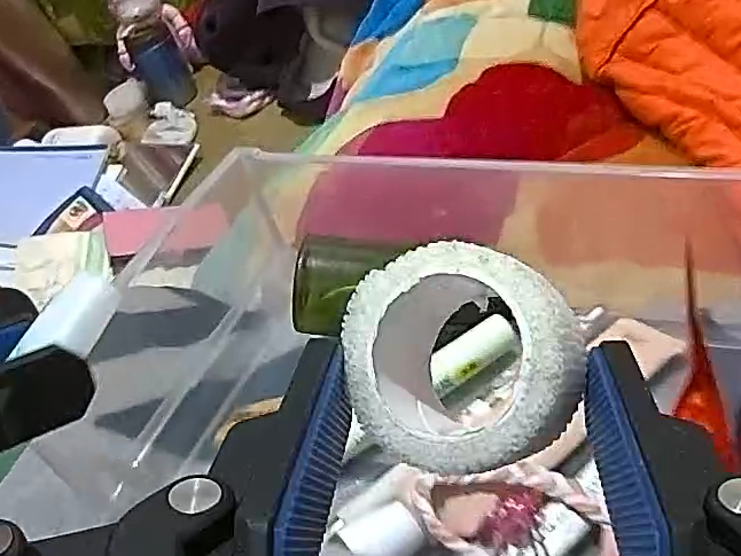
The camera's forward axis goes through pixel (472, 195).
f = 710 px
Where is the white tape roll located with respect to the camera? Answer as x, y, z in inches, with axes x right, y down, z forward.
-0.4, 0.8, 4.6
